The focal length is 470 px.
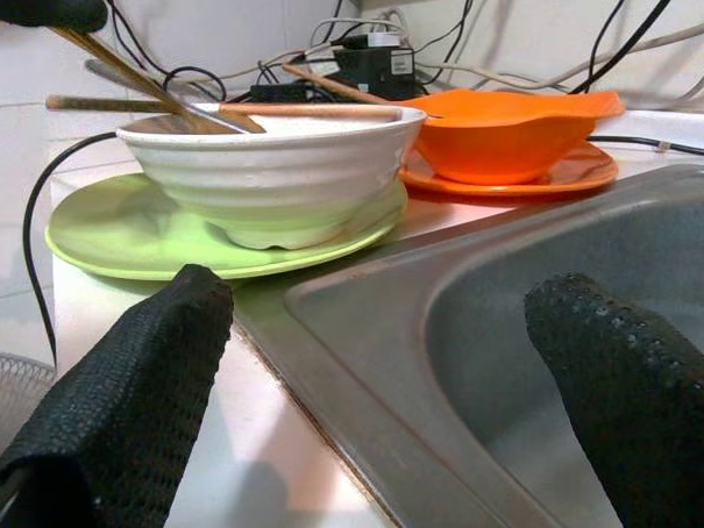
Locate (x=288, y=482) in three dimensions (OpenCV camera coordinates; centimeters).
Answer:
(-1.6, 5.4, 11.8)

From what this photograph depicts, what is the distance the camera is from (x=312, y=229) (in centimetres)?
23.4

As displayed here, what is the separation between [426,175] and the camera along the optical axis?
1.262 feet

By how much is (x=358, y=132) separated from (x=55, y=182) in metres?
0.380

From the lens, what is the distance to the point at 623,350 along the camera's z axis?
0.073 meters

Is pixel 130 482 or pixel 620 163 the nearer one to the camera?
pixel 130 482

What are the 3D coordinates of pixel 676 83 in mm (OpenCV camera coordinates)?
(330, -184, 464)

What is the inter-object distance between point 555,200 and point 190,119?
245 millimetres

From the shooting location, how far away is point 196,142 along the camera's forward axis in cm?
18.2

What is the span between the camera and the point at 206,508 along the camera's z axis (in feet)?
0.368

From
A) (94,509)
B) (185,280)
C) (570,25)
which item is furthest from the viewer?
(570,25)

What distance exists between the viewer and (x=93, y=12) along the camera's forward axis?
0.193 meters

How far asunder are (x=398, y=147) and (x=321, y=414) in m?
0.133

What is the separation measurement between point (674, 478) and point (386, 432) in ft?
0.254

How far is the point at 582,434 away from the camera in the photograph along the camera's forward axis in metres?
0.083

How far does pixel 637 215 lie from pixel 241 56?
2.250ft

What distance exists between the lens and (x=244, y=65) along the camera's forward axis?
0.797 m

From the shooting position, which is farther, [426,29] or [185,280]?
[426,29]

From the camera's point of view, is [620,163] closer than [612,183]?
No

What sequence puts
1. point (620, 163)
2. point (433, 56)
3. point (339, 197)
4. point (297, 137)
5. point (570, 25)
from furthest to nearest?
point (433, 56)
point (570, 25)
point (620, 163)
point (339, 197)
point (297, 137)

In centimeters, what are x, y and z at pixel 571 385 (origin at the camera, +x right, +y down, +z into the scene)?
(4.1, 2.2, 8.6)

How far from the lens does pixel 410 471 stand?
117 millimetres

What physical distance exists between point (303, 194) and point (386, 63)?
574mm
